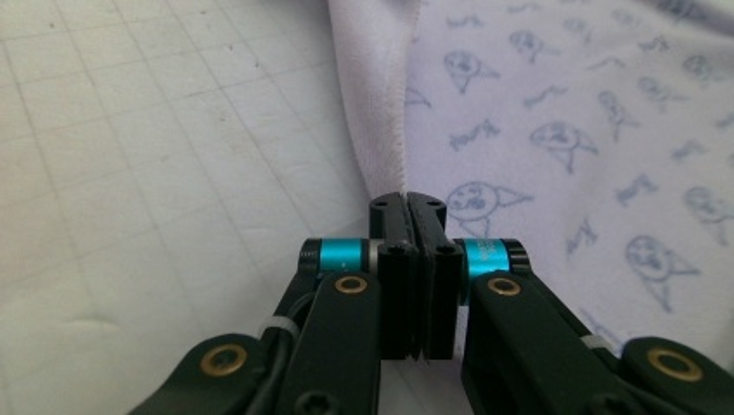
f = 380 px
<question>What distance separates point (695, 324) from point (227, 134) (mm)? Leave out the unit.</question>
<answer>177</answer>
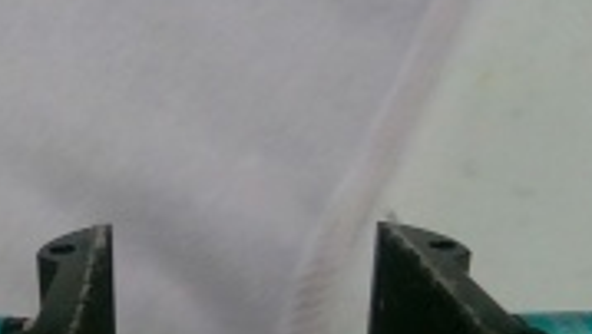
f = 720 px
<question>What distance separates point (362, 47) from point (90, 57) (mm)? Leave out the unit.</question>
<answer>70</answer>
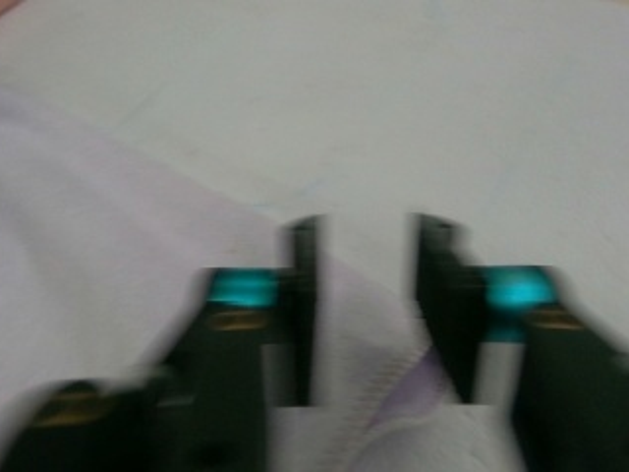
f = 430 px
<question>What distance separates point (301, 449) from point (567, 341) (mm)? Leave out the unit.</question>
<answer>107</answer>
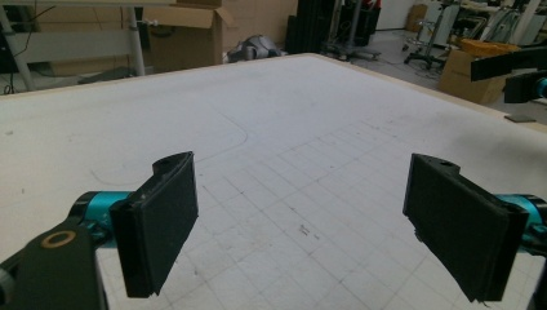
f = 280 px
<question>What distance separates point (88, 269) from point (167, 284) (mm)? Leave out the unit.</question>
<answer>111</answer>
